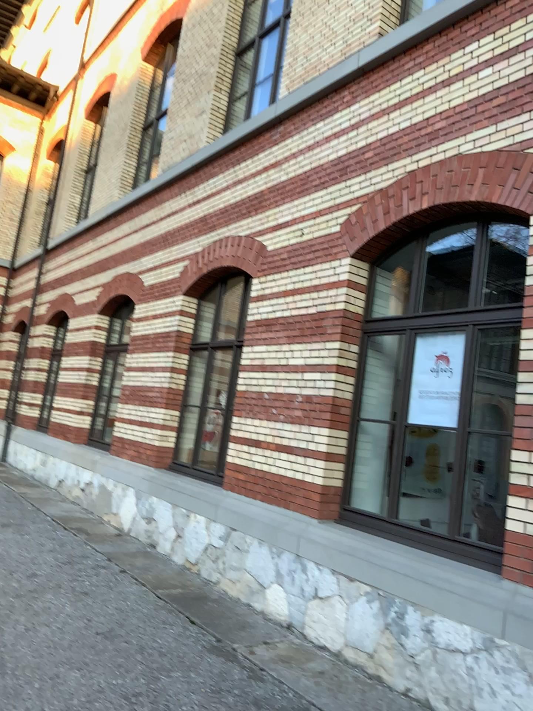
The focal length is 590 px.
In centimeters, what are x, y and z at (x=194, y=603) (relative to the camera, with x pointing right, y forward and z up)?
(-60, 498, -216)

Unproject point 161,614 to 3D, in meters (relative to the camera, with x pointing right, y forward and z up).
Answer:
(-0.83, 4.69, -2.12)

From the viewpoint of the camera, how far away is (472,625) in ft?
11.7

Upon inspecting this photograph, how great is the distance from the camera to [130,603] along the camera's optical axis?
4.84 metres

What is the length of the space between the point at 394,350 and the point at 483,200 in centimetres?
136

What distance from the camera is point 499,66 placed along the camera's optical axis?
4270mm

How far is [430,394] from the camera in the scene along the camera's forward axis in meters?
4.66

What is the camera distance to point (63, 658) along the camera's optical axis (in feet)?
12.1

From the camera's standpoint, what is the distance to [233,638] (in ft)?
14.2

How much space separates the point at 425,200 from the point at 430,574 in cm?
279

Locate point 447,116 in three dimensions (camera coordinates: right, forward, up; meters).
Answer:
(1.42, 4.62, 1.81)

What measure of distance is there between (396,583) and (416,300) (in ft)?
7.33

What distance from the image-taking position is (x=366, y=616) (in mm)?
4176

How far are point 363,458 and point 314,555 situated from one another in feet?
2.92

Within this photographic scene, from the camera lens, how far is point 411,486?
4.69 meters

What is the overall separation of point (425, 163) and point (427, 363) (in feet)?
5.27

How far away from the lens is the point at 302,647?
429 centimetres
